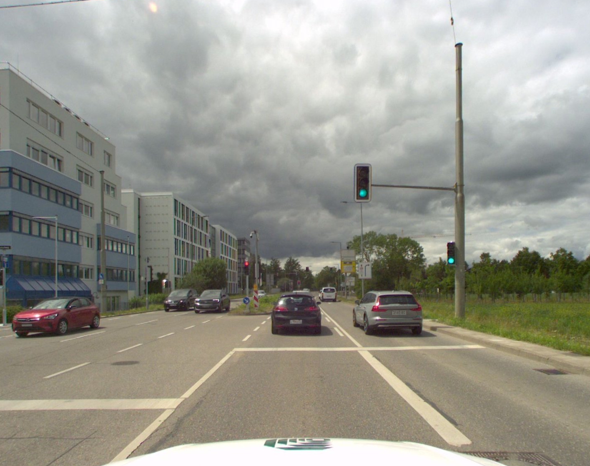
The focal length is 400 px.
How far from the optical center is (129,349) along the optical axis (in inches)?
419

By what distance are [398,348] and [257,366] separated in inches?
160

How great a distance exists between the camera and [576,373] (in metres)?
6.70

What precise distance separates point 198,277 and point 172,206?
1165 inches

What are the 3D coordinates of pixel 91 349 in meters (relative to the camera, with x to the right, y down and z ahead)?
(-5.56, 3.16, 10.71)

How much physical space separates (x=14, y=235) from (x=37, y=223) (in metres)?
3.41

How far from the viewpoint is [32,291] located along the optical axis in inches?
1350

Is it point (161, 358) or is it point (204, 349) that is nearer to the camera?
point (161, 358)

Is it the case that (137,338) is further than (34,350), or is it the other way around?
(137,338)

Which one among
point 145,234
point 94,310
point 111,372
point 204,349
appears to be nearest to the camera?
point 111,372

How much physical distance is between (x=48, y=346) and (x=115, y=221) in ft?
154

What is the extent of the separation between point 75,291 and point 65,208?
855cm

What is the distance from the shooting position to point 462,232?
51.5 feet

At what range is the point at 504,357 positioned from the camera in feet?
27.5

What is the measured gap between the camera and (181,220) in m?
77.1

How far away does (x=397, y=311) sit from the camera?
41.3ft

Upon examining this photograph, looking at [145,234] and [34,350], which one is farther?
[145,234]

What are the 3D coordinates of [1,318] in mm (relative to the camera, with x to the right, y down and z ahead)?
(-18008, 5204, 24256)

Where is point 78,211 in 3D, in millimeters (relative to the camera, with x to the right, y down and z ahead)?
(-23397, -2104, 44218)

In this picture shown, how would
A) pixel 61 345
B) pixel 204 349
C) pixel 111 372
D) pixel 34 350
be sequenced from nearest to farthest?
pixel 111 372 < pixel 204 349 < pixel 34 350 < pixel 61 345

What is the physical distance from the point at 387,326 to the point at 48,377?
30.1ft

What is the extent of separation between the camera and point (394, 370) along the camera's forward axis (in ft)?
24.0

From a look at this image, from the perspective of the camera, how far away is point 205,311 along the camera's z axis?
28.8 m
